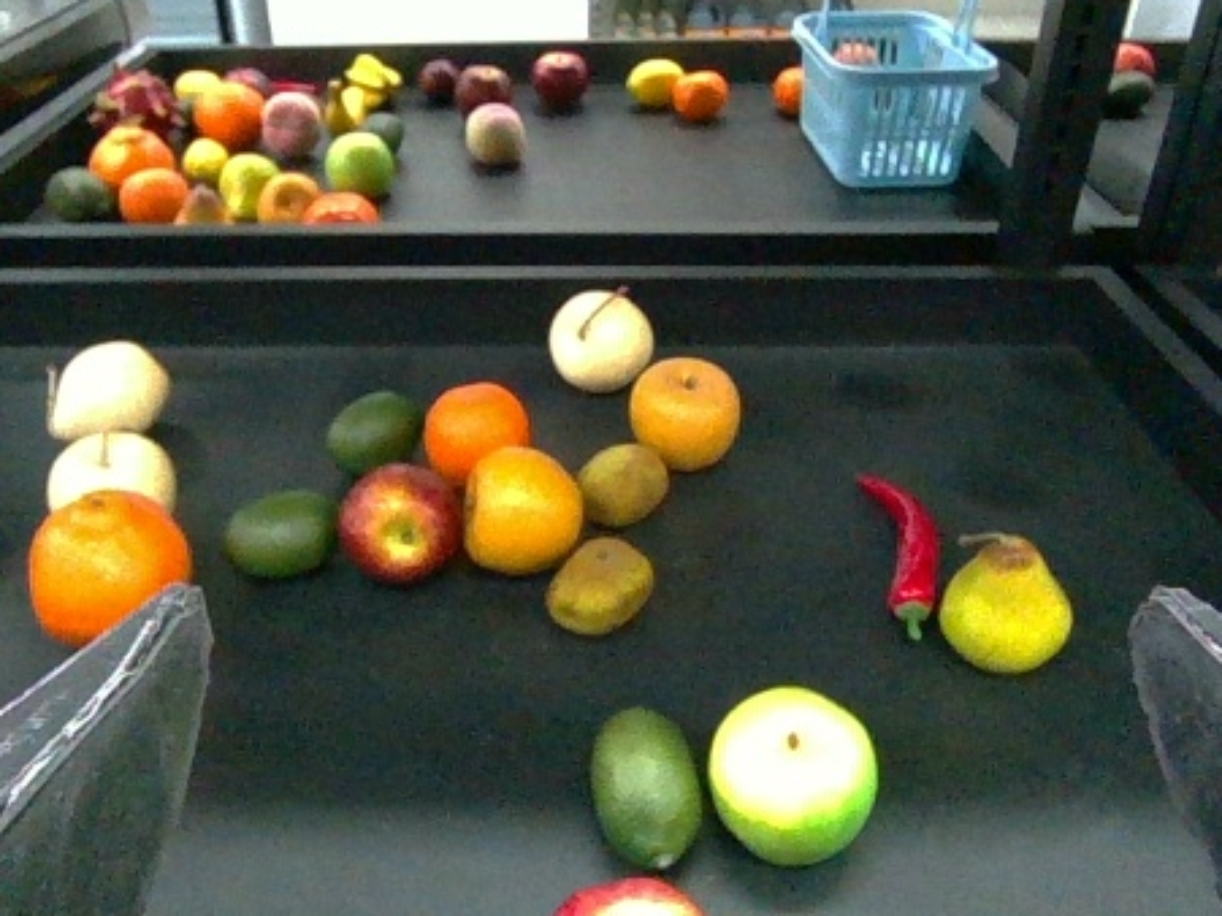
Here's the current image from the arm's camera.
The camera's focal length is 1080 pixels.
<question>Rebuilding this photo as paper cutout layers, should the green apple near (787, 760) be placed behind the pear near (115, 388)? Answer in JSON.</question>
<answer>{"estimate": "no"}</answer>
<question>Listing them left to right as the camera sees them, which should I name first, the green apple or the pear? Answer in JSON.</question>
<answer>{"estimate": "the pear"}</answer>
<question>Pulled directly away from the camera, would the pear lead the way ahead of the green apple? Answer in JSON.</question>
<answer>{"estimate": "yes"}</answer>
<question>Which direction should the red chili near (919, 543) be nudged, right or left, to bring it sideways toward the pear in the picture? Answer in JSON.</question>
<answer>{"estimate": "left"}</answer>
